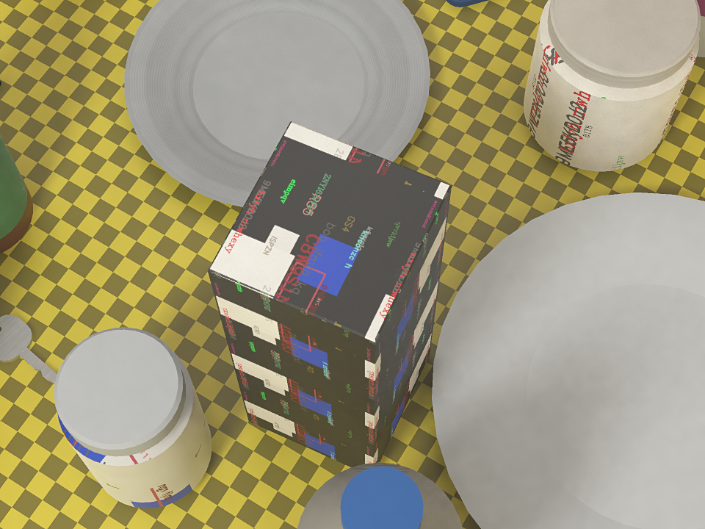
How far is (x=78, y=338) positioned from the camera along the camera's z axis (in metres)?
0.719

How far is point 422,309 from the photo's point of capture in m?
0.602

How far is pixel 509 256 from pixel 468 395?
0.085 m

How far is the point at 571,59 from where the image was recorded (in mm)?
677

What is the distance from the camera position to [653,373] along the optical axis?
703mm

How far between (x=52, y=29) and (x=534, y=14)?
30.4 cm

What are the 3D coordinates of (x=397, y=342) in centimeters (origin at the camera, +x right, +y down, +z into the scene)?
(2.0, 3.4, 56.4)

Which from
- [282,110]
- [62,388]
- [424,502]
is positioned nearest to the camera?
[424,502]

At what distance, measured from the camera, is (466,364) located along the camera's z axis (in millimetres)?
697

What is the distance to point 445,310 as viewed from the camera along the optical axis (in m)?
0.724

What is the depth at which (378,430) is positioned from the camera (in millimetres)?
626

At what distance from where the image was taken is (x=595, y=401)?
69.7 centimetres

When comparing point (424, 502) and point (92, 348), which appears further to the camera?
point (92, 348)

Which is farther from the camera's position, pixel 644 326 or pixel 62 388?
pixel 644 326

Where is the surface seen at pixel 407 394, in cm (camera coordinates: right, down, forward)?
(2.9, 6.9, 68.2)

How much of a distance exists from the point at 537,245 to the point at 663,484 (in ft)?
0.487

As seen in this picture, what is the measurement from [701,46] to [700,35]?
0.011 m
